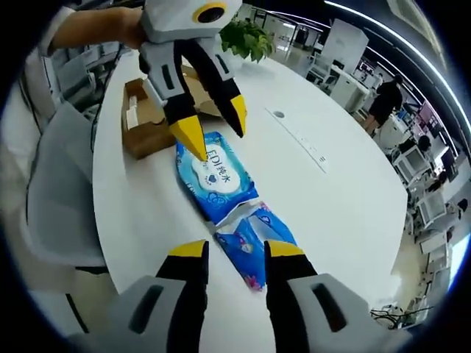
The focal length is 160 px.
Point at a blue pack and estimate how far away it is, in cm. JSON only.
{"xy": [219, 184], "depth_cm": 27.6}
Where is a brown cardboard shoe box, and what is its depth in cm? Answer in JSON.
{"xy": [148, 137], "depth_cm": 28.5}
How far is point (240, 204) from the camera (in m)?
0.256
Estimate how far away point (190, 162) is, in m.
0.292
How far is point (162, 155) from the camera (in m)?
0.331
